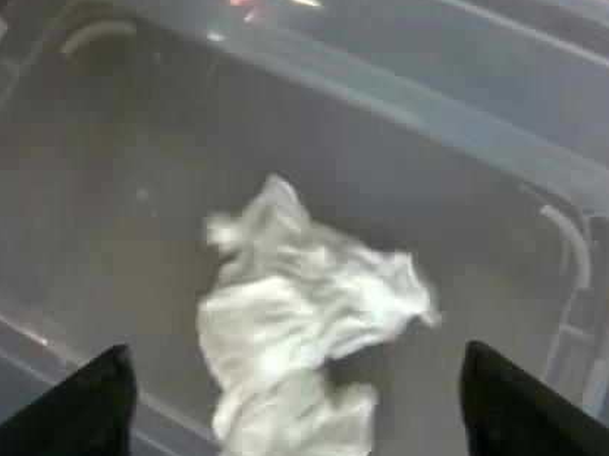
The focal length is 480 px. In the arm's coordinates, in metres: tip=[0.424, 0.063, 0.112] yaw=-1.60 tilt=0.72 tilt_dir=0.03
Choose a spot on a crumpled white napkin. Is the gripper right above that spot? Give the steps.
Crumpled white napkin: pixel (308, 308)
Spot straight below the gripper: (309, 349)
Offset right in the image ≈ 0.000 m
Offset up in the image ≈ 0.015 m
Image right, in the arm's axes = (cos(yaw), sin(yaw)) = (cos(-1.60), sin(-1.60)) = (-0.029, -1.000)
Image up, in the arm's axes = (-sin(yaw), cos(yaw)) = (1.000, -0.029)
Move = offset right * image right + offset up * image up = 0.000 * (-0.029, -1.000) + 0.015 * (1.000, -0.029) = (0.015, 0.000) m
Goal = tip + move = (0.424, 0.063) + (0.015, 0.000) = (0.439, 0.063) m
Length of the move = sqrt(0.015^2 + 0.000^2) = 0.015 m
Lined up (within 0.02 m)? 0.015 < 0.02, so yes
